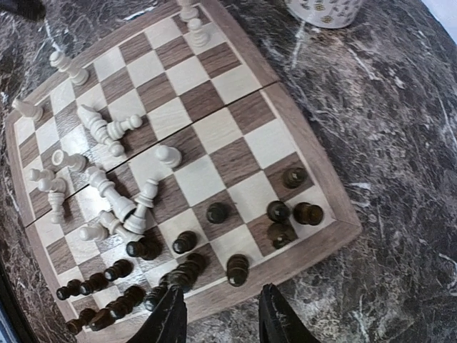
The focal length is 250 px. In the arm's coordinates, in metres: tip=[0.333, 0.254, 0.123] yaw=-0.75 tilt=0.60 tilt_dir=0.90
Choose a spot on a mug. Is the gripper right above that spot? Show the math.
Mug: pixel (323, 13)
Spot straight below the gripper: (227, 266)
Error right in the picture ≈ 0.097 m
Error up in the picture ≈ 0.222 m
Picture right, in the arm's axes = (cos(yaw), sin(yaw)) = (cos(-0.75), sin(-0.75)) = (0.732, -0.682)
Picture up, in the arm's axes = (-sin(yaw), cos(yaw)) = (0.682, 0.732)
Move = error right × picture right + error up × picture up = 0.097 × (0.732, -0.682) + 0.222 × (0.682, 0.732) = (0.222, 0.096) m
Goal = tip + move = (0.333, 0.254) + (0.222, 0.096) = (0.555, 0.350) m
Length of the move = √(0.222² + 0.096²) = 0.242 m
Lined up (within 0.02 m)? 0.242 ≥ 0.02, so no
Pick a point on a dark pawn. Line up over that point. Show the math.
Dark pawn: pixel (184, 243)
Spot straight below the gripper: (227, 266)
Error right in the picture ≈ -0.028 m
Error up in the picture ≈ 0.014 m
Picture right, in the arm's axes = (cos(yaw), sin(yaw)) = (cos(-0.75), sin(-0.75)) = (0.732, -0.682)
Picture up, in the arm's axes = (-sin(yaw), cos(yaw)) = (0.682, 0.732)
Move = error right × picture right + error up × picture up = -0.028 × (0.732, -0.682) + 0.014 × (0.682, 0.732) = (-0.011, 0.029) m
Goal = tip + move = (0.333, 0.254) + (-0.011, 0.029) = (0.322, 0.283) m
Length of the move = √((-0.011)² + 0.029²) = 0.031 m
Already lined up (within 0.02 m)? 0.031 ≥ 0.02, so no
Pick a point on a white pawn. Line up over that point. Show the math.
White pawn: pixel (78, 75)
Spot straight below the gripper: (227, 266)
Error right in the picture ≈ -0.142 m
Error up in the picture ≈ 0.159 m
Picture right, in the arm's axes = (cos(yaw), sin(yaw)) = (cos(-0.75), sin(-0.75)) = (0.732, -0.682)
Picture up, in the arm's axes = (-sin(yaw), cos(yaw)) = (0.682, 0.732)
Move = error right × picture right + error up × picture up = -0.142 × (0.732, -0.682) + 0.159 × (0.682, 0.732) = (0.004, 0.213) m
Goal = tip + move = (0.333, 0.254) + (0.004, 0.213) = (0.337, 0.467) m
Length of the move = √(0.004² + 0.213²) = 0.213 m
Already lined up (within 0.02 m)? 0.213 ≥ 0.02, so no
